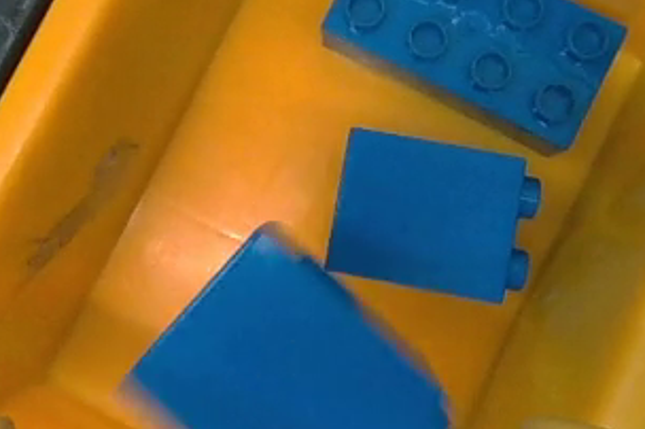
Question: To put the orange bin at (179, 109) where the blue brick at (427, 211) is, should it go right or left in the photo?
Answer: right

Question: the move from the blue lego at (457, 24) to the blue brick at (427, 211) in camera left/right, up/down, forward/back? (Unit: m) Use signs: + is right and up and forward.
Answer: -0.010, -0.042, -0.015

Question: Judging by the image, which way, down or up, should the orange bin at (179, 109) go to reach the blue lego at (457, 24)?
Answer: up

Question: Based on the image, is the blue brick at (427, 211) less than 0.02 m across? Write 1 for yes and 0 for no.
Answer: 0

